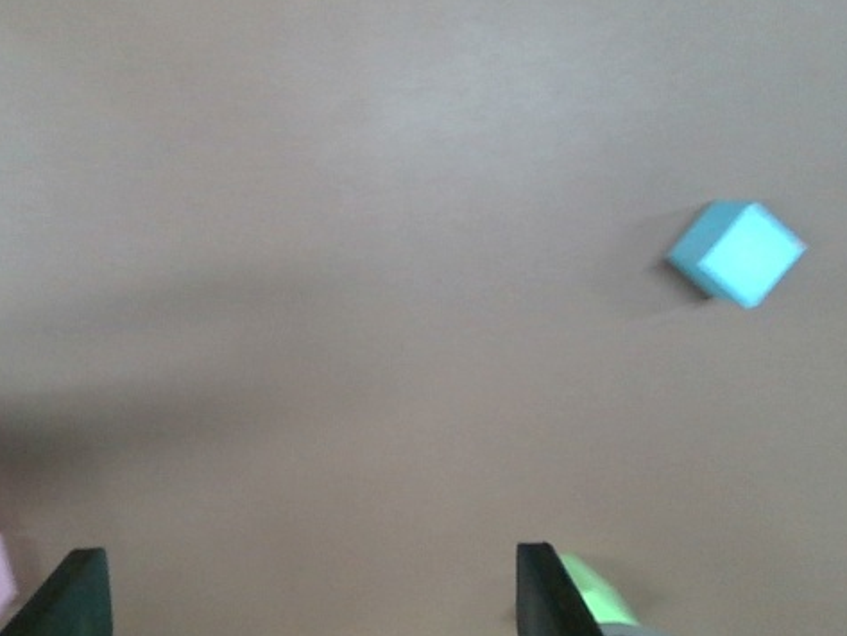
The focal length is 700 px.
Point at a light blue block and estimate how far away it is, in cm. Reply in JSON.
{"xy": [736, 253], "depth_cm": 53.3}
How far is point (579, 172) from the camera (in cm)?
57.8
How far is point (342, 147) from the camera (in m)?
0.57
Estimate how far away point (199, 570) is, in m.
0.63
